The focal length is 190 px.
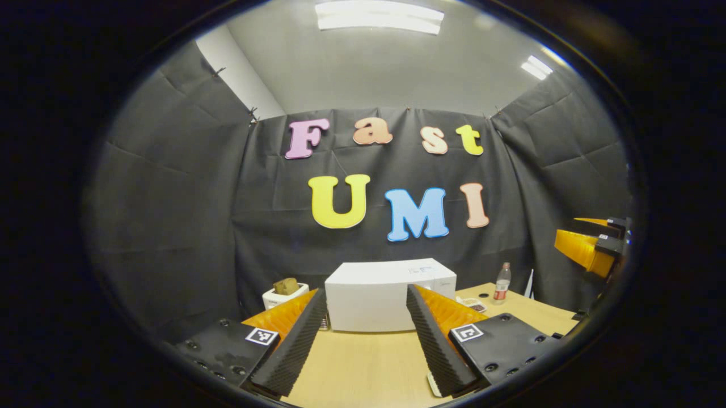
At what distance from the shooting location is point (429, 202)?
3.357 ft

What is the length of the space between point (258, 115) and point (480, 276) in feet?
7.621

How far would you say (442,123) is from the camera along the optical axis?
120.5cm

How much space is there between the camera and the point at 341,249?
38.15 inches

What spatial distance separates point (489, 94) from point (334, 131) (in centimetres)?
252.4

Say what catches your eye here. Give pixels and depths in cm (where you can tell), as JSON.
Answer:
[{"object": "white toaster", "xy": [283, 294], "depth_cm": 61.0}, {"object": "desk", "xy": [363, 369]}, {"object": "small bottle", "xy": [500, 288], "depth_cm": 55.8}, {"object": "white microwave oven", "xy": [385, 294], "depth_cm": 53.2}]

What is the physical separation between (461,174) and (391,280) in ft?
3.099

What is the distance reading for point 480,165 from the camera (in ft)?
3.598

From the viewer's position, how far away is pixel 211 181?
0.766 m

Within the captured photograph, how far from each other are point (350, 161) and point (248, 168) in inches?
27.63

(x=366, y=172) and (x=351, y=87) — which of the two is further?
(x=351, y=87)

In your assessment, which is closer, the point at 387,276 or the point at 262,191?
the point at 387,276

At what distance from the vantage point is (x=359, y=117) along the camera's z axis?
1231 mm

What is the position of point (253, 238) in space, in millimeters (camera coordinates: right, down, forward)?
(-657, 216, 936)

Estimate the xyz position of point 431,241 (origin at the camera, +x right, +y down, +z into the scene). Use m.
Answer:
(0.400, 0.224, 0.984)

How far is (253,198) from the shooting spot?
0.982m

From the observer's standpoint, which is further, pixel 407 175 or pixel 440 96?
pixel 440 96

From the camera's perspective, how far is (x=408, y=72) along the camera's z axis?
181.9 centimetres
